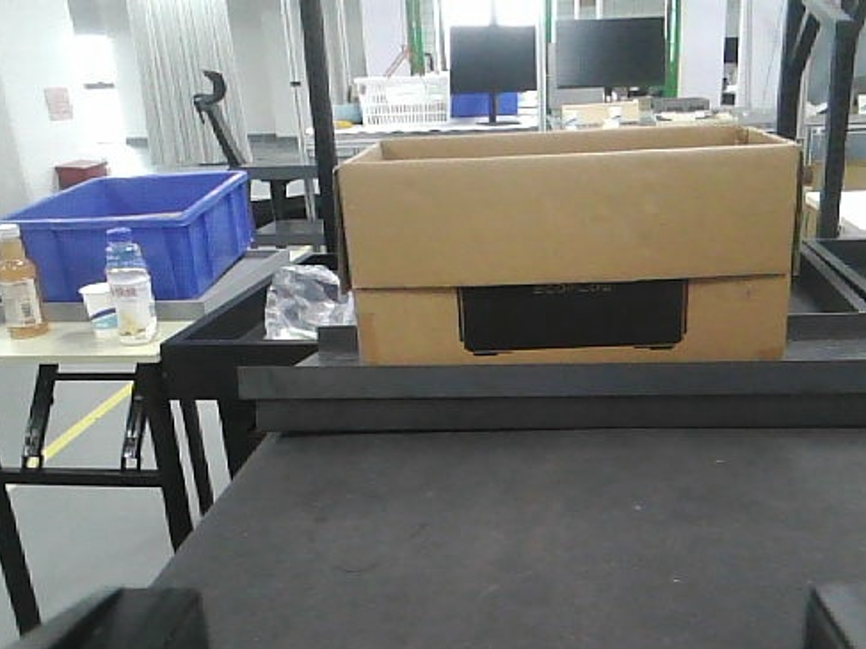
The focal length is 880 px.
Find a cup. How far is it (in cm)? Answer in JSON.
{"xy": [96, 294], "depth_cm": 146.6}
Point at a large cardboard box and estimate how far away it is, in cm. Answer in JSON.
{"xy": [630, 244], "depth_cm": 89.9}
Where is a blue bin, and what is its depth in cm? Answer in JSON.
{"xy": [187, 217], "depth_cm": 153.8}
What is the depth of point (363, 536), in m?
0.776
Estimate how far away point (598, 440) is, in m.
0.930
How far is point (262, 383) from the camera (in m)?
0.955
